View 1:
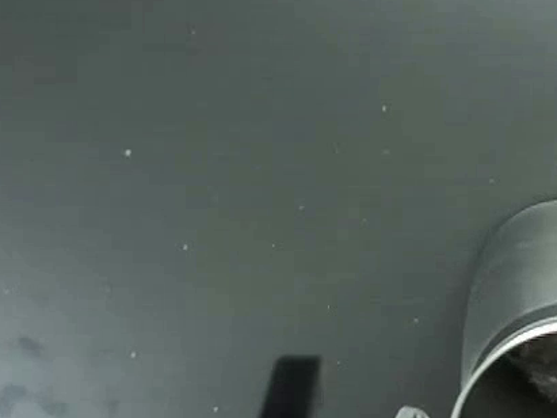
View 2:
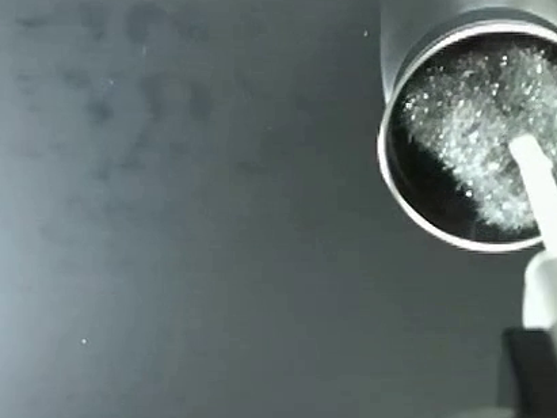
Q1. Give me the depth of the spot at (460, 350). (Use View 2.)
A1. About 65.3 centimeters.

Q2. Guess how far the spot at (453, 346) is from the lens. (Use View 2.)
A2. It's 65.2 centimeters away.

